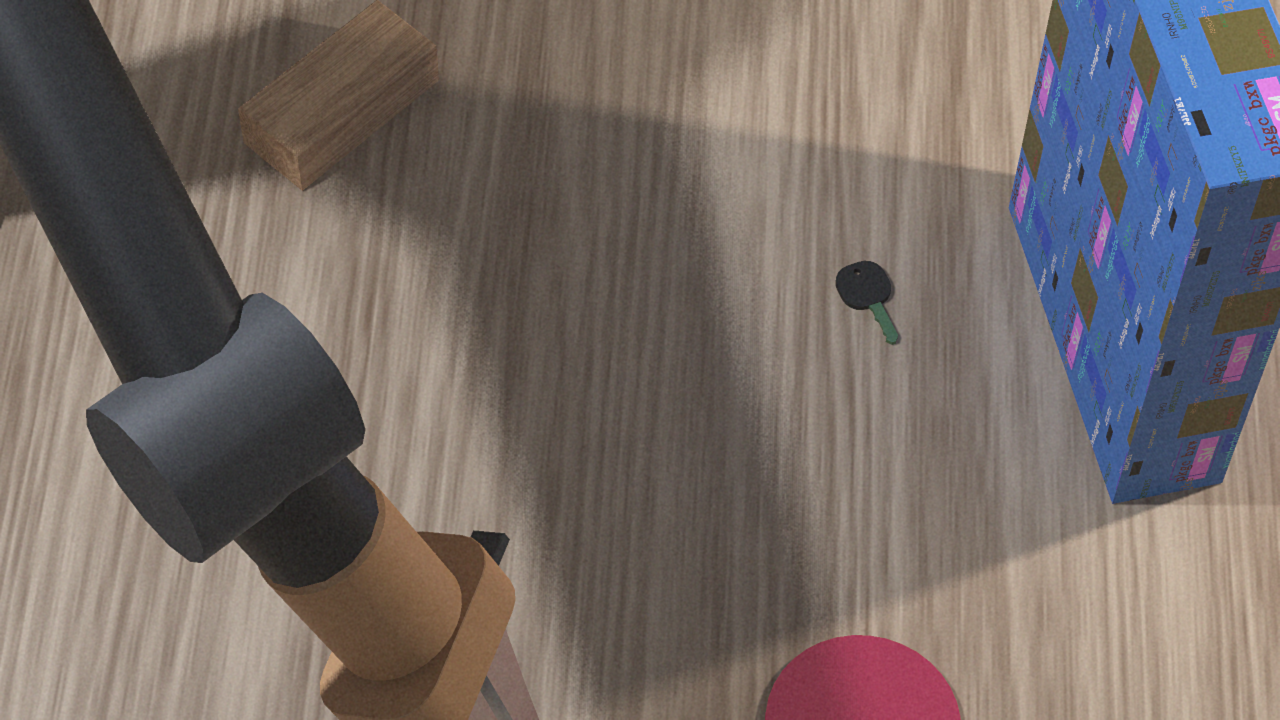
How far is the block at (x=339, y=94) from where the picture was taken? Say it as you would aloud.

Five feet.

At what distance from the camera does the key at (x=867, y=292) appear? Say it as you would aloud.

Five feet.

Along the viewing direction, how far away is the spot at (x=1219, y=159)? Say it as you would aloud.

Four feet.

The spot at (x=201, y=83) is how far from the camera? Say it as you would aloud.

Five feet.

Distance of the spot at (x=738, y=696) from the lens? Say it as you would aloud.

Five feet.

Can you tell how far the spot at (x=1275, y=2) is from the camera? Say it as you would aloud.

Six feet.

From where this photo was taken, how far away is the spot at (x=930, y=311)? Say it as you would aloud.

Five feet.

